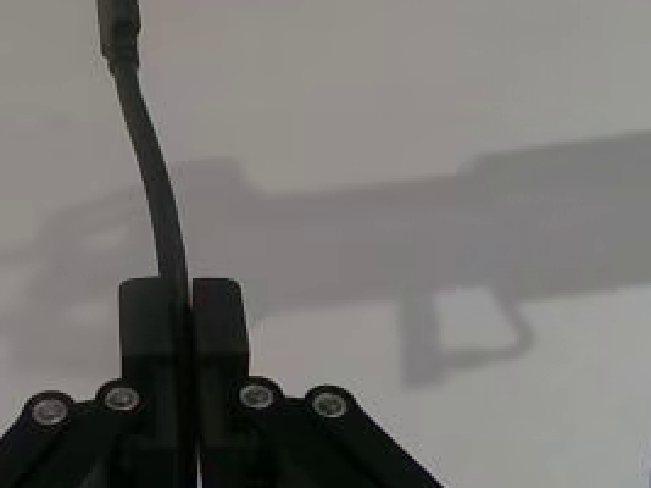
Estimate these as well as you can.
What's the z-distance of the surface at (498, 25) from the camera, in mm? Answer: Approximately 469 mm.
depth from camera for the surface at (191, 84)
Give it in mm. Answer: The depth is 464 mm.
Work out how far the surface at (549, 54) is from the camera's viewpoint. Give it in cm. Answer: 45.0 cm.
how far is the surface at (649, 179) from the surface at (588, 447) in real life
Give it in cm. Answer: 12.3 cm
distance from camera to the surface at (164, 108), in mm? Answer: The surface at (164, 108) sits about 451 mm away.
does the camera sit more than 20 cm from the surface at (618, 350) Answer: Yes
